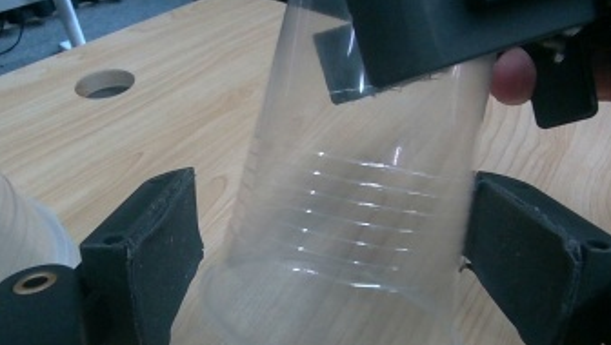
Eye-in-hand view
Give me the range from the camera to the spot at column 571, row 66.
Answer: The camera is 12.3 cm from the spot at column 571, row 66.
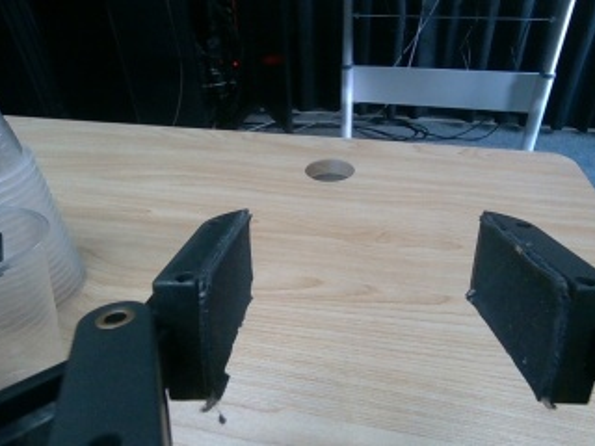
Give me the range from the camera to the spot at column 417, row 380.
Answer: The camera is 20.9 cm from the spot at column 417, row 380.
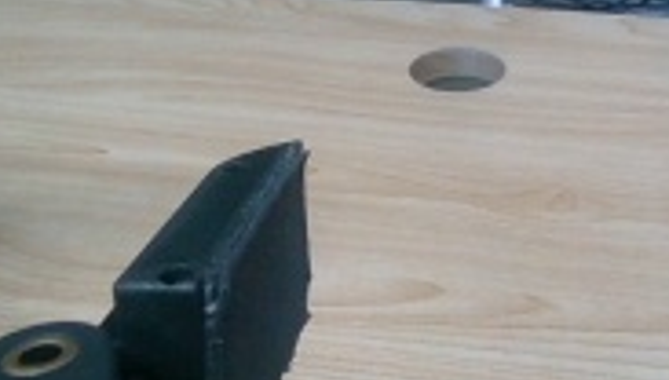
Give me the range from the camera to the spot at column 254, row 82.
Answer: The camera is 41.6 cm from the spot at column 254, row 82.
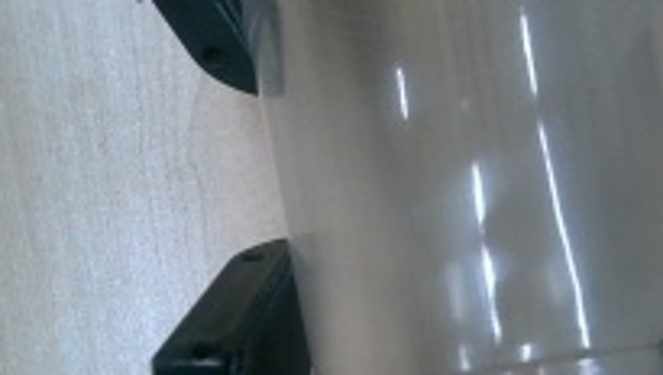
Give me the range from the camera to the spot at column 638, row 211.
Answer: The camera is 7.3 cm from the spot at column 638, row 211.
